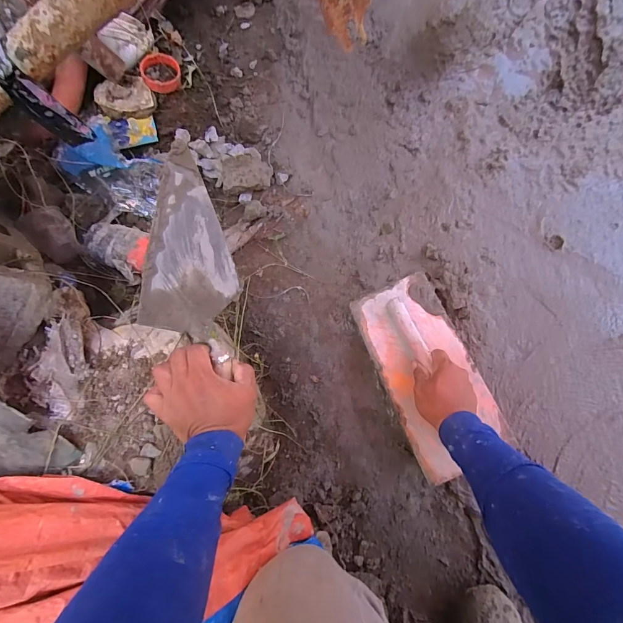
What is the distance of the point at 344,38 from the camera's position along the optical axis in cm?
33.4

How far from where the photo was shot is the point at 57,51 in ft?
1.35

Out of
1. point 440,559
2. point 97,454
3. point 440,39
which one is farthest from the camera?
point 440,39

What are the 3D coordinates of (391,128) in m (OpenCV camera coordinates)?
(0.159, -0.365, 0.711)

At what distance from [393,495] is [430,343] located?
0.932 feet

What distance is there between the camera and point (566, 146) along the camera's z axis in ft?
2.25

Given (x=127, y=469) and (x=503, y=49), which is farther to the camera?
(x=503, y=49)

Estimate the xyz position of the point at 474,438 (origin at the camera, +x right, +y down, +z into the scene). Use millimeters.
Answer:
(207, 160, 451)

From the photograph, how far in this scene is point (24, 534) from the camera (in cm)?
36.6

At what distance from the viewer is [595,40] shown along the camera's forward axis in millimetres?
762

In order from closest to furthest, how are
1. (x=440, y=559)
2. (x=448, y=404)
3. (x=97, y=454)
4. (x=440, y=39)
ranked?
(x=97, y=454) < (x=448, y=404) < (x=440, y=559) < (x=440, y=39)

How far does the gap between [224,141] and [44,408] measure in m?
0.58

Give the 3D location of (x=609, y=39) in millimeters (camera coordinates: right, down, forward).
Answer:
(633, -577, 756)

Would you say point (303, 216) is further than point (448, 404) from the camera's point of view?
Yes

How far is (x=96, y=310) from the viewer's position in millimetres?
641

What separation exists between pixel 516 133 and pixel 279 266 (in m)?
0.53

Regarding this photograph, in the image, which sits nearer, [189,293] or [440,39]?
[189,293]

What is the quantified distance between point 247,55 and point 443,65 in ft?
1.37

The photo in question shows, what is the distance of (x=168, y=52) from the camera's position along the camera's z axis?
742mm

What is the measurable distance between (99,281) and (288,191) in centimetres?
40.1

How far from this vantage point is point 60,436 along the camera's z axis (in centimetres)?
41.6

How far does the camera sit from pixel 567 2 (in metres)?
0.77

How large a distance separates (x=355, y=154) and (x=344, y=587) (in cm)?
71.4
